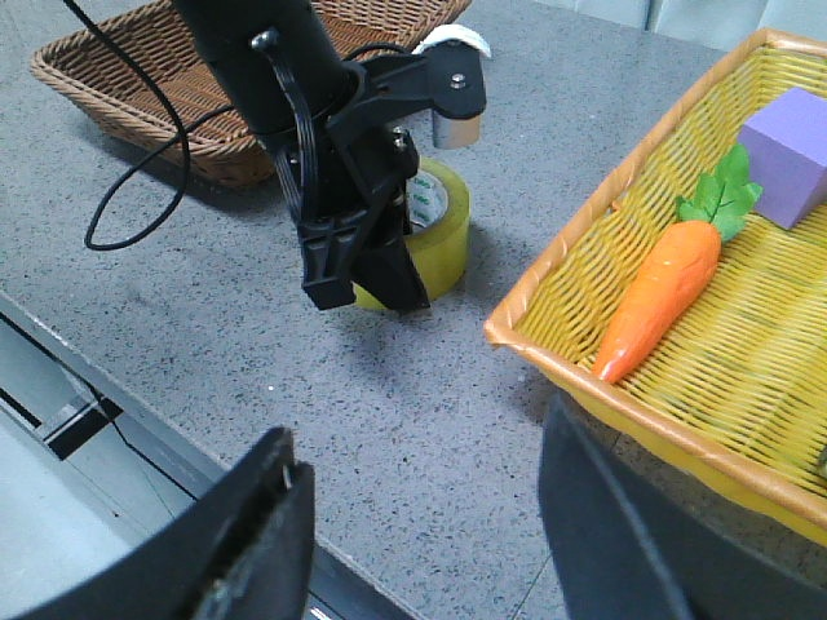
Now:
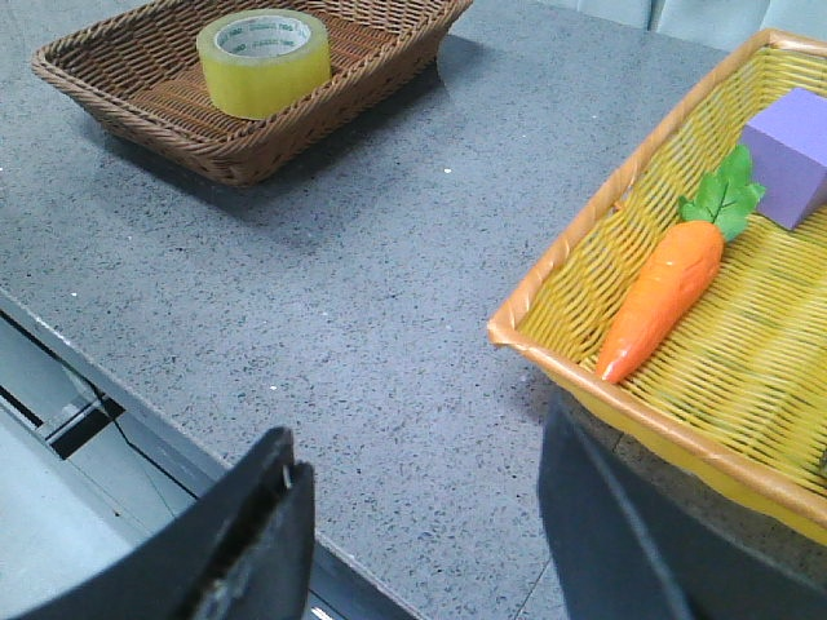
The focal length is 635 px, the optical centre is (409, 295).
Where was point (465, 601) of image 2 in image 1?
[463, 601]
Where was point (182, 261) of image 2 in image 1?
[180, 262]
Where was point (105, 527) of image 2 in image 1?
[104, 528]
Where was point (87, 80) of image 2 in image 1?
[85, 81]
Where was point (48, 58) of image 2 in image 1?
[46, 60]
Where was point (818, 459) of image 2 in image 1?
[816, 458]
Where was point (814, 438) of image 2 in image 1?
[813, 438]
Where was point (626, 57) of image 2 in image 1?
[624, 57]
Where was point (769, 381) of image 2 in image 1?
[767, 381]
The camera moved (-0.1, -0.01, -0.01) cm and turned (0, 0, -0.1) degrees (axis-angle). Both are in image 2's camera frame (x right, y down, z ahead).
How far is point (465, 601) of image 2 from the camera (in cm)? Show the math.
Same point in image 1: (463, 601)
Lens distortion: small
Corrected for the turn = (463, 601) rotated by (0, 0, 0.1) degrees = (462, 601)
Shift in x = 462 - 465 = -3 px, too small to triangulate
Estimated depth ~ 28.9 cm
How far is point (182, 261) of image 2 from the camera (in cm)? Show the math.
Same point in image 1: (180, 262)
Lens distortion: small
Corrected for the turn = (180, 262) rotated by (0, 0, 0.1) degrees = (180, 262)
Shift in x = 180 - 182 = -2 px, too small to triangulate
Estimated depth ~ 44.7 cm
